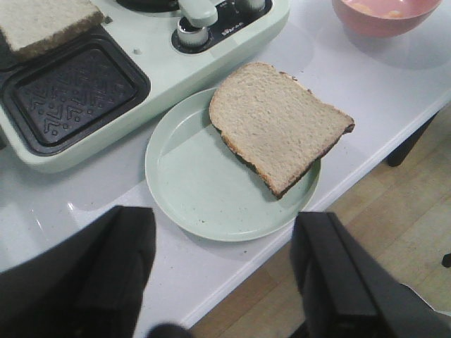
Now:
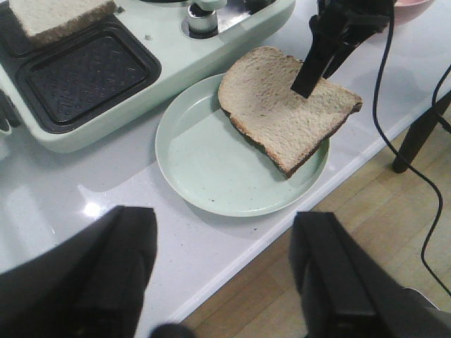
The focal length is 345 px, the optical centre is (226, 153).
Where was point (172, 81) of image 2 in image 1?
[161, 98]
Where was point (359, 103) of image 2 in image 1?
[352, 125]
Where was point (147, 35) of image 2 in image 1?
[136, 49]
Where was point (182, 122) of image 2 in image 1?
[172, 138]
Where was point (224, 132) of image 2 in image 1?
[215, 149]
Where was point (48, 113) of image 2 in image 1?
[35, 133]
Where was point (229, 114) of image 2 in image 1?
[220, 131]
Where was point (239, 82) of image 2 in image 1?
[231, 99]
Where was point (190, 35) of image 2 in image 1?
[180, 49]
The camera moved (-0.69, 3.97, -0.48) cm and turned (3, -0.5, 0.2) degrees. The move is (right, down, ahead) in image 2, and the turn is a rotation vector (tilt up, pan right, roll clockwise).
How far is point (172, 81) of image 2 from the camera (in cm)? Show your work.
Same point in image 1: (161, 98)
Lens distortion: small
Corrected for the turn = (161, 98) rotated by (-3, 0.5, -0.2) degrees = (164, 117)
Disparity in y = 117 - 81 = 36 px
Pixels from centre = 117 - 153 = -36 px
Depth = (focal length · move down - pixels from centre · move ahead) / disparity = (345 · 3.97 - (-36) · (-0.48)) / 36 = (1369.65 - 17.28) / 36 = 1352.37 / 36 = 37.6 cm
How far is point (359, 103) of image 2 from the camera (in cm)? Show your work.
Same point in image 1: (352, 125)
Lens distortion: small
Corrected for the turn = (352, 125) rotated by (-3, 0.5, -0.2) degrees = (355, 143)
Disparity in y = 143 - 103 = 40 px
Pixels from centre = 143 - 153 = -10 px
Depth = (focal length · move down - pixels from centre · move ahead) / disparity = (345 · 3.97 - (-10) · (-0.48)) / 40 = (1369.65 - 4.8) / 40 = 1364.85 / 40 = 34.1 cm
